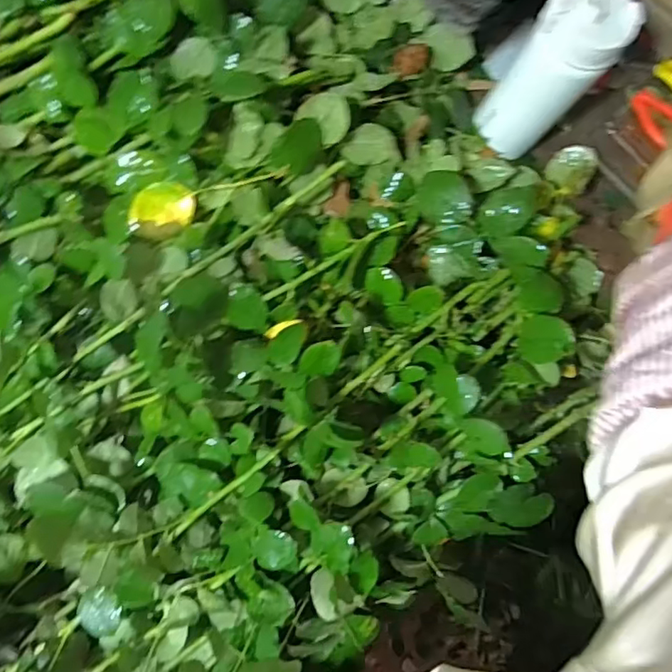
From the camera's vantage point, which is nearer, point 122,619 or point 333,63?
point 122,619

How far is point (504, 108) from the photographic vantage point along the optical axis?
23.59 inches

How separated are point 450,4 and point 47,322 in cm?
47.1

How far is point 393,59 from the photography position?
594 mm

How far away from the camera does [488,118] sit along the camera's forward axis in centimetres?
62.5

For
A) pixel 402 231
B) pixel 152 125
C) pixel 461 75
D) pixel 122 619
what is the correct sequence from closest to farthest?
pixel 122 619, pixel 152 125, pixel 402 231, pixel 461 75

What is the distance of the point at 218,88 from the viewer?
0.505 meters

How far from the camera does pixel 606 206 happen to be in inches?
27.20

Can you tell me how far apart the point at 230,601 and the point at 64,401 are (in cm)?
21.6

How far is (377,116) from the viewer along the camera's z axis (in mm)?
611

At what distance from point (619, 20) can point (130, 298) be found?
0.469 metres

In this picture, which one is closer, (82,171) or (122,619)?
(122,619)

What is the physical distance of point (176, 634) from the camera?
1.440 ft

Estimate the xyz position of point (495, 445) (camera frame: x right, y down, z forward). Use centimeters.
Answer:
(12.4, 8.6, 44.7)

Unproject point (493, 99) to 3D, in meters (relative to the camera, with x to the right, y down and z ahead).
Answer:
(0.163, -0.247, 0.615)

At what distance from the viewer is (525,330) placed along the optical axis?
546 mm

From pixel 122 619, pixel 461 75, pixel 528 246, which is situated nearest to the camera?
pixel 122 619

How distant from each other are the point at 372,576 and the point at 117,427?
0.856 ft

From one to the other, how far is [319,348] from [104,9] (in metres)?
0.331

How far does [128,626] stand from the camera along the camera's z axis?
1.383ft

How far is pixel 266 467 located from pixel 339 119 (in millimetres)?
318

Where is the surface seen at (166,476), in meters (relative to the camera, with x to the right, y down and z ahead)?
(-0.143, 0.119, 0.469)

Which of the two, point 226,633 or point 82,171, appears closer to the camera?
point 226,633
